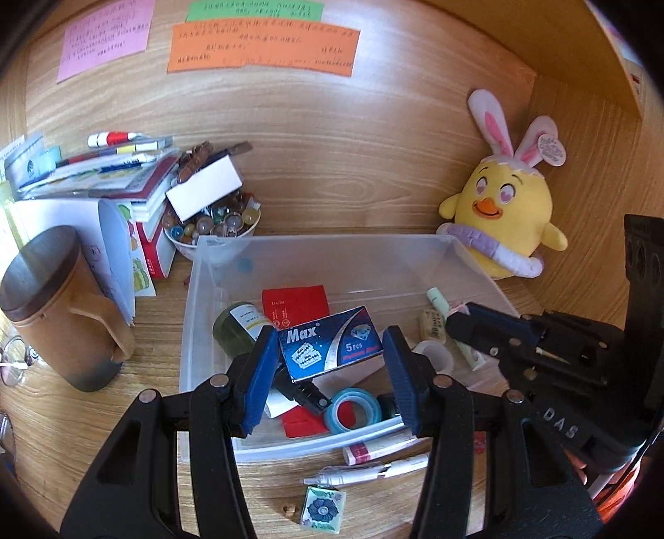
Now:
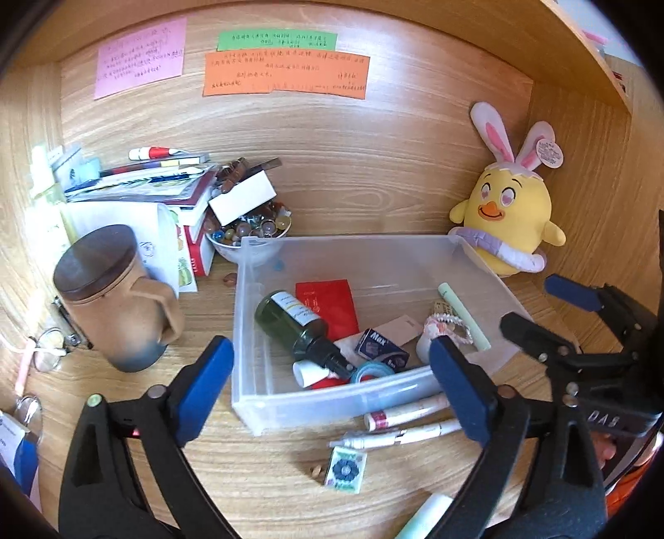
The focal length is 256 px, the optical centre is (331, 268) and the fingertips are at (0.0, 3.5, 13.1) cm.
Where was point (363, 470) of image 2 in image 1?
[343, 508]
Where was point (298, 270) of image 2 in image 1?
[268, 270]
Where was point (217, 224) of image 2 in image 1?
[175, 218]
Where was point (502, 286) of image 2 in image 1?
[497, 290]
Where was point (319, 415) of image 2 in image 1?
[288, 449]
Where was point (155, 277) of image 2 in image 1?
[103, 285]
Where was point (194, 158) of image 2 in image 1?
[152, 143]
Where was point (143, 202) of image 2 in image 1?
[88, 198]
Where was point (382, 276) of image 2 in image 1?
[364, 279]
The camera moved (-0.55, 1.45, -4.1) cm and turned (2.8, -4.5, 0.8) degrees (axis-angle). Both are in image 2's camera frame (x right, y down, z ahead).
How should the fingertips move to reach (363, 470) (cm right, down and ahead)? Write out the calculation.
In image 1: (343, 508)
Lens distortion: too large to triangulate
Depth ≈ 14.8 cm
Right of the camera ≈ 2.4 cm
Down from the camera ≈ 15.4 cm
From the fingertips = (right, down, depth) − fingertips = (2.4, 15.4, 14.8) − (0.0, 3.5, 13.1) = (2.4, 11.9, 1.7) cm
Would closing now pinch that exact spot? no
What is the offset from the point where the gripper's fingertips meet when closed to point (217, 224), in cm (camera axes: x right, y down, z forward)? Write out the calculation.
In image 1: (175, 218)
Lens distortion: too large to triangulate
Depth ≈ 27.6 cm
Right of the camera ≈ -13.5 cm
Down from the camera ≈ -5.2 cm
From the fingertips = (right, down, depth) − fingertips = (-13.5, -5.2, 27.6) − (0.0, 3.5, 13.1) = (-13.5, -8.7, 14.5) cm
Would closing now pinch that exact spot? no
